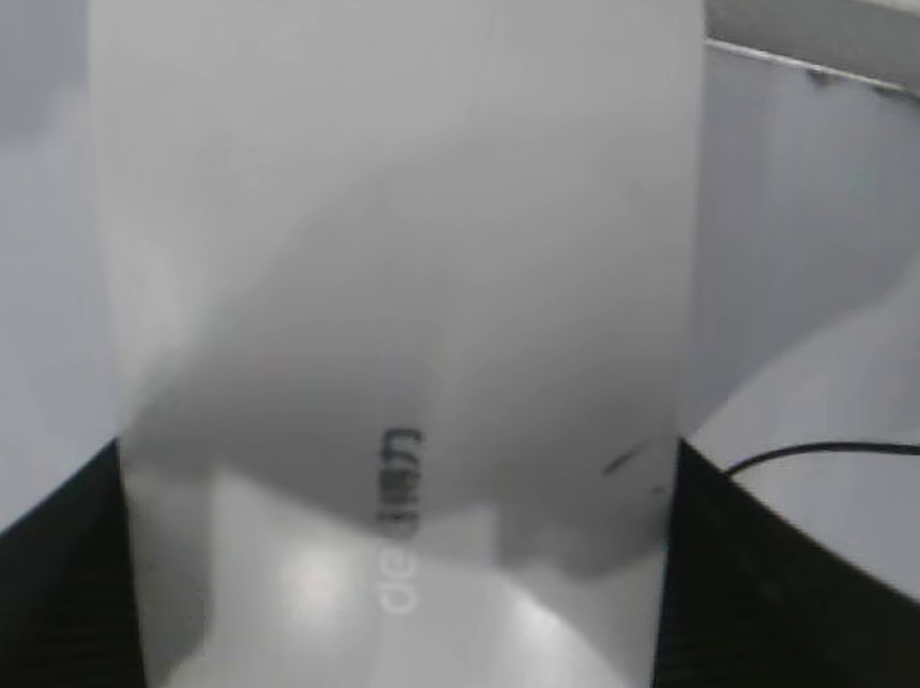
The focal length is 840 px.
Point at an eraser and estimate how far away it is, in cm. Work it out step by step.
Location: (400, 302)
Opposite edges: (115, 318), (686, 318)
Size in pixels = 686 - 115 = 571 px
True size ≈ 5.9 cm
Distance from the camera = focal length * true size / size in pixels = 840 * 5.9 / 571 = 8.7 cm
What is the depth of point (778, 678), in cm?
7.3
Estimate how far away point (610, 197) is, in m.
0.080
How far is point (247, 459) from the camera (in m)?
0.090
